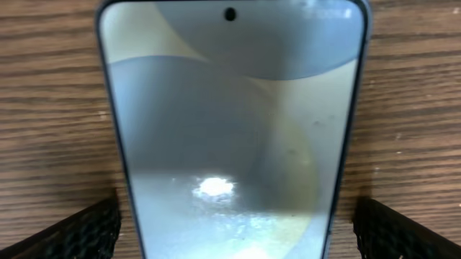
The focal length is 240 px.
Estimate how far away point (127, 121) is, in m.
0.08
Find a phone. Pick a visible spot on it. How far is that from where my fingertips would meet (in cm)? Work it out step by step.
Where the fingertips would meet: pixel (228, 212), depth ~ 9.5 cm
Phone: pixel (233, 73), depth ~ 7.7 cm
Forward = object depth - fingertip depth = 7.7 - 9.5 = -1.8 cm
Right of the fingertips ~ 0.2 cm
Down from the fingertips ~ -5.2 cm
Total distance = sqrt(forward**2 + right**2 + down**2) = sqrt((-1.8)**2 + 0.2**2 + (-5.2)**2) = 5.5 cm
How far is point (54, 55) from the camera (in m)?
0.07
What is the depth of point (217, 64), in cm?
7.6
